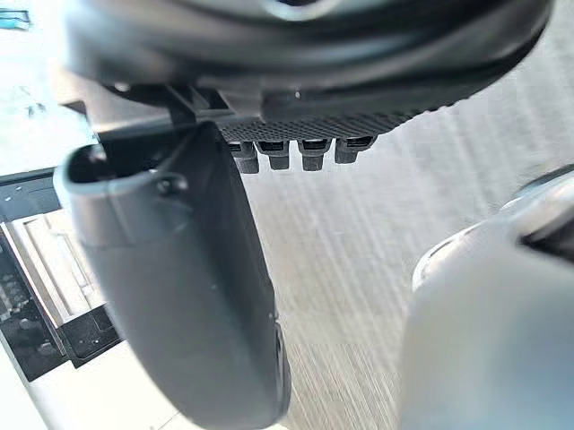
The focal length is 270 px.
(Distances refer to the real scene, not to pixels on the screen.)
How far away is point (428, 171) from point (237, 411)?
0.682 meters

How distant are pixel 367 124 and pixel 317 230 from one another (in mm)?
837

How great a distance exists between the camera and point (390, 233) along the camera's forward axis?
0.747 m

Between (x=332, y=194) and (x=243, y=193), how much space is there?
772 millimetres

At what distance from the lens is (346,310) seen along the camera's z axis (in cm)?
93.5

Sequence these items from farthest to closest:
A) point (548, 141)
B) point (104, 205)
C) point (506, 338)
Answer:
point (548, 141), point (506, 338), point (104, 205)

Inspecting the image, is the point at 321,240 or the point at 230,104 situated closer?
the point at 230,104

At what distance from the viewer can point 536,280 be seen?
0.129 meters

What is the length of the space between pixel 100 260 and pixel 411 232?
2.459ft

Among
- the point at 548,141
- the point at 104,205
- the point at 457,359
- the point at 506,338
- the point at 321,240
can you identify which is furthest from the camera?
the point at 321,240

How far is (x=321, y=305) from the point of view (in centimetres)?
100.6

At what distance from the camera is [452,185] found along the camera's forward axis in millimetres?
614

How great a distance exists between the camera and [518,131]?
51.3 cm

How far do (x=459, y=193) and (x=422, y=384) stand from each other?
2.060 feet

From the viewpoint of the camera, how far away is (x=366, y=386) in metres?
0.988

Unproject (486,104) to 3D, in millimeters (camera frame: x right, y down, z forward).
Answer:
(380, -229, 531)

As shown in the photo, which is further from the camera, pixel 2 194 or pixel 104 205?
pixel 2 194

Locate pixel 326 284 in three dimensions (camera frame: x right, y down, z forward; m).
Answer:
(0.117, 0.228, 0.961)

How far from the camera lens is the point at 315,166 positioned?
0.480ft

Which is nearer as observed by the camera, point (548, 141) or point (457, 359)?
point (457, 359)

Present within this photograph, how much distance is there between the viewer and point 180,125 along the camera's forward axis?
0.171ft

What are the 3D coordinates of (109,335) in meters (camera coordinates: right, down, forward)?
(-0.538, 0.338, 0.797)

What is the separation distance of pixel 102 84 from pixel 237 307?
4.7 centimetres
